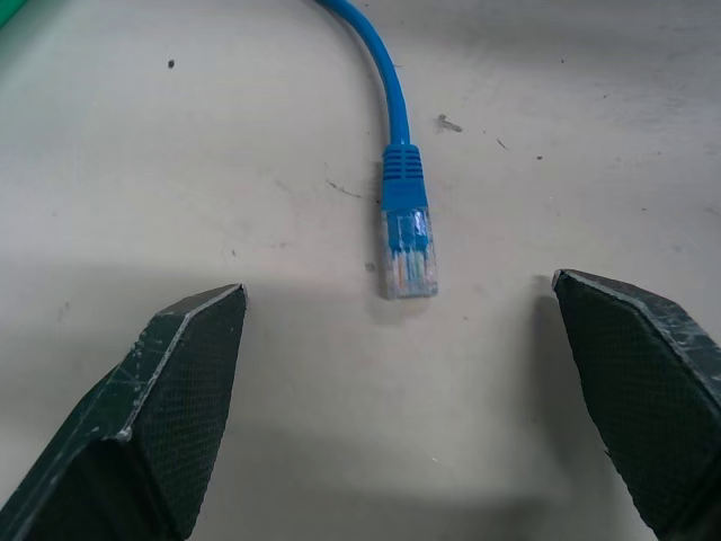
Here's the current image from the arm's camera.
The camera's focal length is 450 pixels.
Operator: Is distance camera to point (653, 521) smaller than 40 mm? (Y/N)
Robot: N
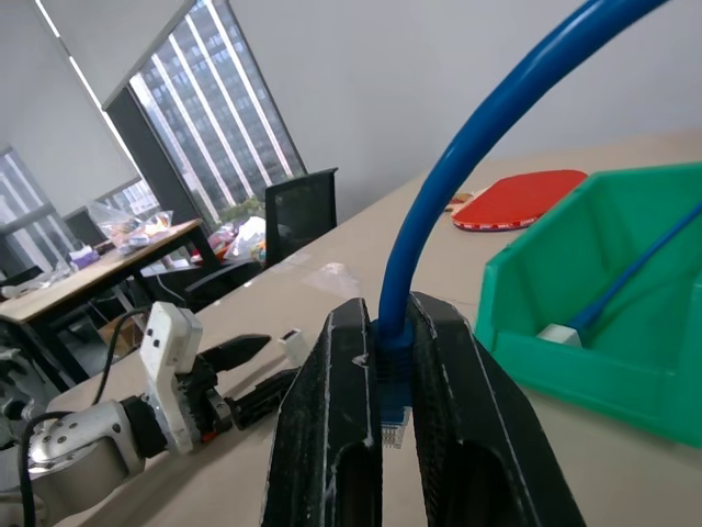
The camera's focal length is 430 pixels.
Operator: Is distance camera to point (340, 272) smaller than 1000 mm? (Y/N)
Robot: Y
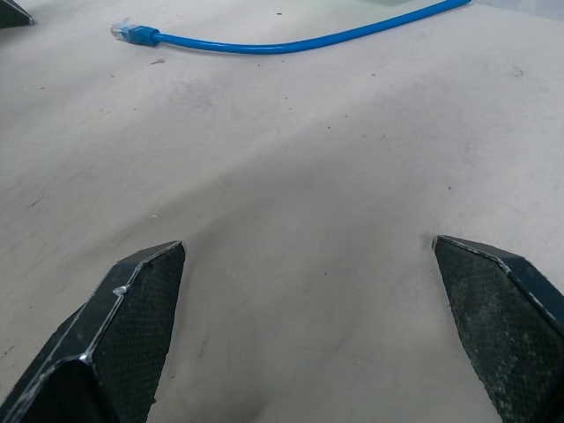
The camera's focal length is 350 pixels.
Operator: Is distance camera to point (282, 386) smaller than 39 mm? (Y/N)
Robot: N
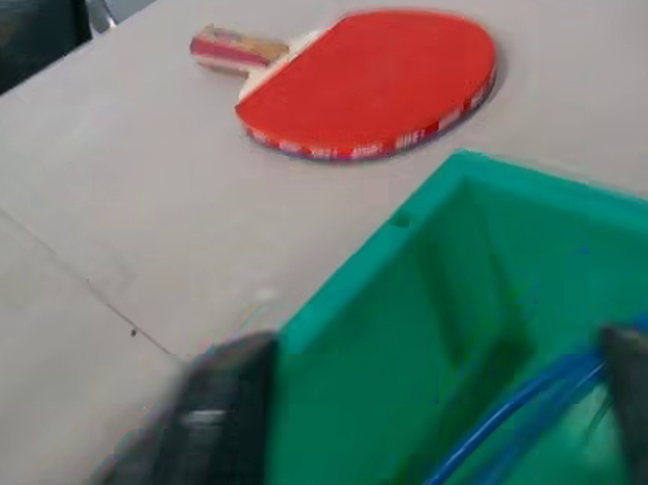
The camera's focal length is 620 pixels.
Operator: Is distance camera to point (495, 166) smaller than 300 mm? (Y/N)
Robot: Y
